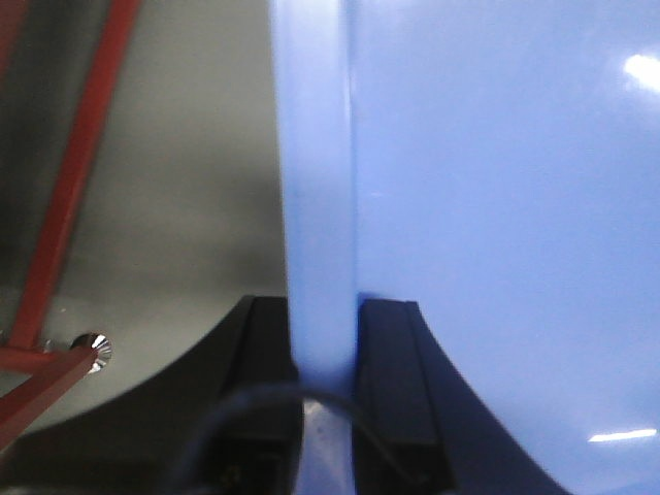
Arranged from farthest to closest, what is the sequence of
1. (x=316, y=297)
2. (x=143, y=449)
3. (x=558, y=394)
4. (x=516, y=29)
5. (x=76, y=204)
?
(x=76, y=204), (x=558, y=394), (x=516, y=29), (x=316, y=297), (x=143, y=449)

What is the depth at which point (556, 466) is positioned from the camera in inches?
6.68

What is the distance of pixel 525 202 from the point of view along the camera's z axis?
0.14 metres

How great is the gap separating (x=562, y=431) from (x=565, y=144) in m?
0.09

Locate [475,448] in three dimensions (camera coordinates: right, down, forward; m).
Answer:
(0.021, 0.030, 0.068)

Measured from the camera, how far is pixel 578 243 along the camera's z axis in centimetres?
14.5

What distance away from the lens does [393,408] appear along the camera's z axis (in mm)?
76

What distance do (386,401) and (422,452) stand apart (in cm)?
1.0

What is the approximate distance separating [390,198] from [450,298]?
0.111ft

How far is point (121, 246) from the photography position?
98.3cm

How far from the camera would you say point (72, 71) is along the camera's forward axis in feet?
3.18

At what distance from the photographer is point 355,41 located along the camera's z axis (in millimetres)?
130

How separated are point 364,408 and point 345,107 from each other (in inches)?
1.86

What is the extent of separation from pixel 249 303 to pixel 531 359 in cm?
9.6

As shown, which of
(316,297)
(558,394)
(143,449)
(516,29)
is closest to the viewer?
(143,449)

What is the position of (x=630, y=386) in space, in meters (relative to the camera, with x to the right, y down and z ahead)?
(0.098, 0.051, 0.162)

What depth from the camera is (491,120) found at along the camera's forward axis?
0.13 m

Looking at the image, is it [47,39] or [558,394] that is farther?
[47,39]

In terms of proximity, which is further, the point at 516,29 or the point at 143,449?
the point at 516,29

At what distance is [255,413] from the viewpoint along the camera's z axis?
2.99 inches

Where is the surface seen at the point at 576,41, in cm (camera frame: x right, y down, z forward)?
(6.4, -4.6, 12.7)

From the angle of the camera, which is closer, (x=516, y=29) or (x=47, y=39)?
(x=516, y=29)

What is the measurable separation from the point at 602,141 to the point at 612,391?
80mm
